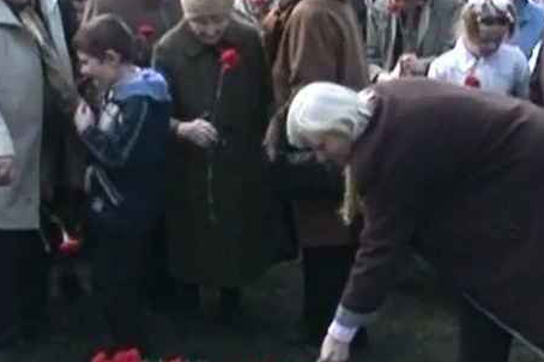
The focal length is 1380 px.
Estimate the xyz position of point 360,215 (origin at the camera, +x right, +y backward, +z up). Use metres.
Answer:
(0.39, -6.08, -0.15)

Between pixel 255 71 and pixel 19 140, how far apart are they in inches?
47.1

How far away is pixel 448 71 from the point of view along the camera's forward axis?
6547 millimetres

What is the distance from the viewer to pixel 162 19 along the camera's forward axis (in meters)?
6.93

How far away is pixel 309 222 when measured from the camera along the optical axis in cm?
641

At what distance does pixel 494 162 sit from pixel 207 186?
1.75 m

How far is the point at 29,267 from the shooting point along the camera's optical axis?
6669mm

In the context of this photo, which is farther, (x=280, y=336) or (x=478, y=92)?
(x=280, y=336)

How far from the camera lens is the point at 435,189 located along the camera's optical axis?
16.8 feet

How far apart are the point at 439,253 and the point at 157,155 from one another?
4.58ft

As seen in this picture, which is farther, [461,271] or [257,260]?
[257,260]

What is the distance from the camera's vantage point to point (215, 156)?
21.2ft

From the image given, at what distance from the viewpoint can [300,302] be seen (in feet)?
24.6

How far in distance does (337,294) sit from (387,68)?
146 centimetres

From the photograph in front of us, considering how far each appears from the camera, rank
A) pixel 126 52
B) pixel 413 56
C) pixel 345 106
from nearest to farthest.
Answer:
pixel 345 106
pixel 126 52
pixel 413 56

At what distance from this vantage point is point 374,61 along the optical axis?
298 inches

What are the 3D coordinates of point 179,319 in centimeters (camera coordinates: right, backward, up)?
(-48, -708, -71)

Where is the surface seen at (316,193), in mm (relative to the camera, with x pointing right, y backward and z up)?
(207, -6326, -58)

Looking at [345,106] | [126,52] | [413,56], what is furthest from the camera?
[413,56]

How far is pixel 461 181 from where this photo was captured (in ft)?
17.0

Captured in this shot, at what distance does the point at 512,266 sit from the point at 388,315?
2173mm

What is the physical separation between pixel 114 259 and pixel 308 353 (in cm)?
109

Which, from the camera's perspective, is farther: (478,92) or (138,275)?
(138,275)
